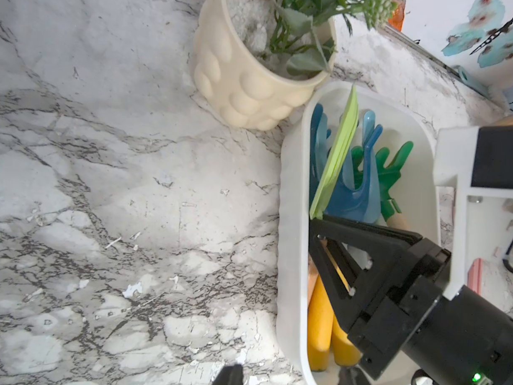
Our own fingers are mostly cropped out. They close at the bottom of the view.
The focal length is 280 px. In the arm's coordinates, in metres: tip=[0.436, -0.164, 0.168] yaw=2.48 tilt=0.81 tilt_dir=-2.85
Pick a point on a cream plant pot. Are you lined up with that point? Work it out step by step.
Cream plant pot: pixel (245, 81)
Spot straight below the gripper: (191, 318)
Offset right in the image ≈ 0.011 m
Offset up in the image ≈ 0.152 m
Image right, in the arm's axes = (cos(yaw), sin(yaw)) = (cos(2.48), sin(2.48)) = (-0.789, 0.614)
Image up, in the arm's axes = (-sin(yaw), cos(yaw)) = (-0.614, -0.789)
Move = offset right × image right + offset up × image up = 0.011 × (-0.789, 0.614) + 0.152 × (-0.614, -0.789) = (-0.102, -0.113) m
Target = tip + move = (0.436, -0.164) + (-0.102, -0.113) = (0.334, -0.277) m
Distance to move = √((-0.102)² + (-0.113)²) = 0.152 m
Lined up (within 0.02 m)? 0.152 ≥ 0.02, so no
